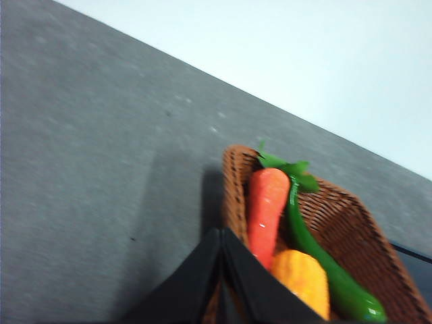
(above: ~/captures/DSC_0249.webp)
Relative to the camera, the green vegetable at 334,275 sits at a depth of twenty-nine centimetres.
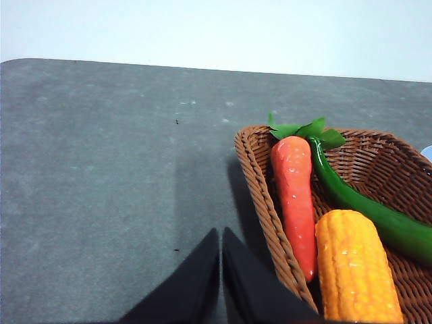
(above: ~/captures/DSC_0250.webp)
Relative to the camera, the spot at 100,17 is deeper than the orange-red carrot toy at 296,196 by thirty-six centimetres.
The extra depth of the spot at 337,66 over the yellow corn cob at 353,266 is fifty-eight centimetres.
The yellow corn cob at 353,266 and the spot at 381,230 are nine centimetres apart.
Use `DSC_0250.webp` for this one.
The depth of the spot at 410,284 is twenty-five centimetres.
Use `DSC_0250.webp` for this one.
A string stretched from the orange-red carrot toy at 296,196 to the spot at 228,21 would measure fifty-three centimetres.
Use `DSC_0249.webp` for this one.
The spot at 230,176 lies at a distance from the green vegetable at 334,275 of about fourteen centimetres.
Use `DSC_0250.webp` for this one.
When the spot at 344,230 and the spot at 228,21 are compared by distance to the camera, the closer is the spot at 344,230.
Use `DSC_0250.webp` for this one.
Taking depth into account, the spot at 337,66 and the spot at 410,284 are sixty-four centimetres apart.
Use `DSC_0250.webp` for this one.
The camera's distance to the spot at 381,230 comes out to twenty-seven centimetres.
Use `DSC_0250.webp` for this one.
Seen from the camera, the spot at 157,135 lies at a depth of forty-four centimetres.
